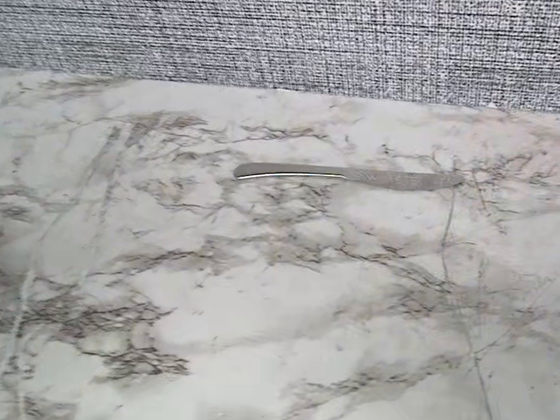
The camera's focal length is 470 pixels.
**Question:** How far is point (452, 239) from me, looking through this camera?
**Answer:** 0.382 m.

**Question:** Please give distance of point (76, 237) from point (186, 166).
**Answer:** 0.117 m.

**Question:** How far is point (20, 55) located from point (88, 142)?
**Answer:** 0.239 m.

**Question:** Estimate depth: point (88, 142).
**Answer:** 0.595 m.

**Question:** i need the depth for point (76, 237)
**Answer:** 0.500 m.

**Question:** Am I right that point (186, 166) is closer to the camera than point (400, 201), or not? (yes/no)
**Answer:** No.

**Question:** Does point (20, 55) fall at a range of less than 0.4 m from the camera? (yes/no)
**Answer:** No.

